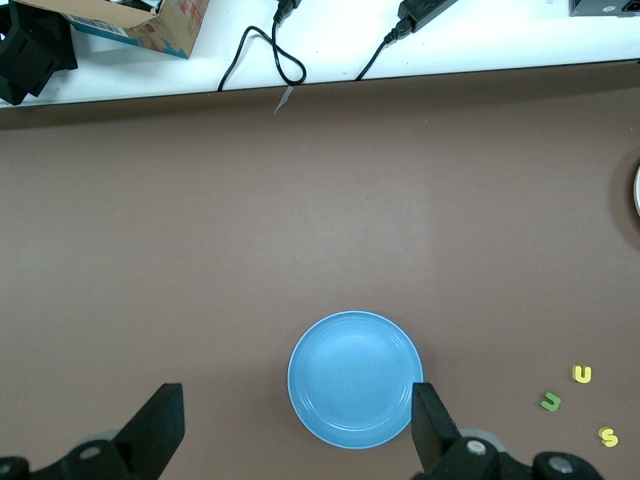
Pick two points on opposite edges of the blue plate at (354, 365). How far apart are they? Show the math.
Actual size ~ 20.0 cm
Opposite edges: (332, 444), (374, 314)
Size in pixels = sqrt((374 - 332)**2 + (444 - 314)**2) = 137 px
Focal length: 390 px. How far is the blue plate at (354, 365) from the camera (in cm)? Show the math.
Depth = focal length * actual size / size in pixels = 390 * 20.0 / 137 = 56.9 cm
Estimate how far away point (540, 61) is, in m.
0.639
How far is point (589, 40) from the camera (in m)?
0.640
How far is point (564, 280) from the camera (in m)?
0.595
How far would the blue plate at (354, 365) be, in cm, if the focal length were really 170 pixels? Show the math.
Depth = focal length * actual size / size in pixels = 170 * 20.0 / 137 = 24.8 cm
